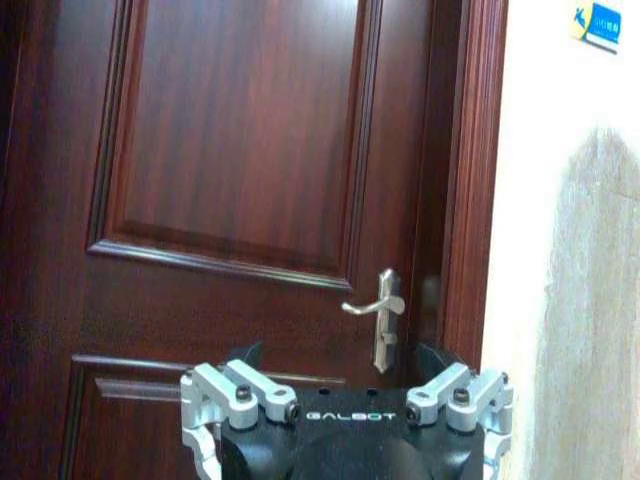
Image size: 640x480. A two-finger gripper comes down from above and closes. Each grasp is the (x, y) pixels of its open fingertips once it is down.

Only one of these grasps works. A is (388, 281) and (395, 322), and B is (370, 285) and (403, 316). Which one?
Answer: A

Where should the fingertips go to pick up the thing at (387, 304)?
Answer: [[369, 292], [369, 316]]

